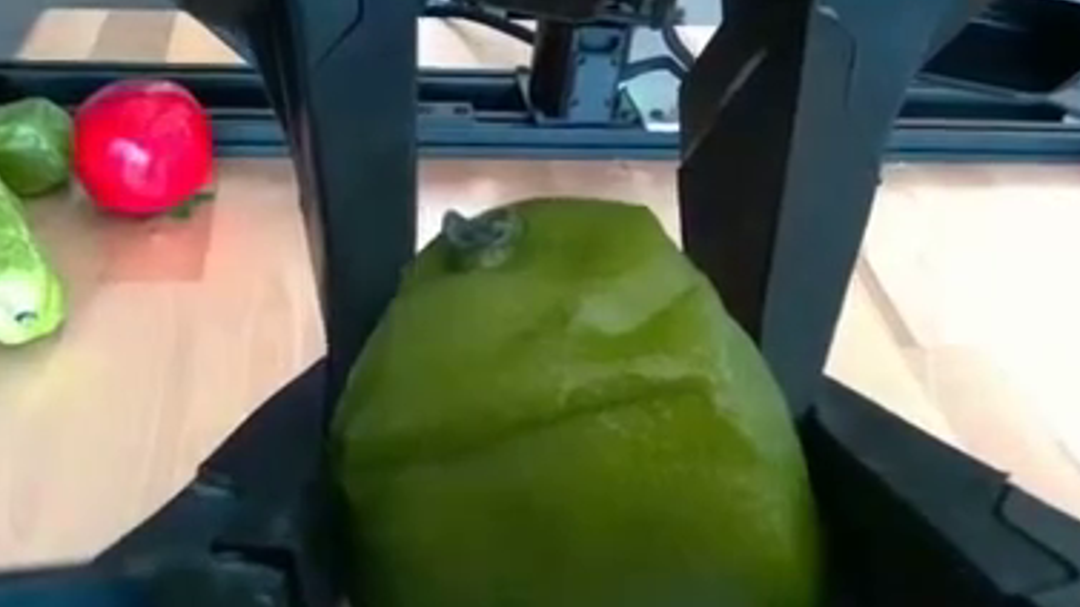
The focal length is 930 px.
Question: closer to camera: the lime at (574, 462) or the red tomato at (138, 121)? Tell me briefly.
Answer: Going with the lime.

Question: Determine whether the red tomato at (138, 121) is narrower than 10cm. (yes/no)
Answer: yes

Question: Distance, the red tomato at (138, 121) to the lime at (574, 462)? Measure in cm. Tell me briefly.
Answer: I'd say 43.0cm.

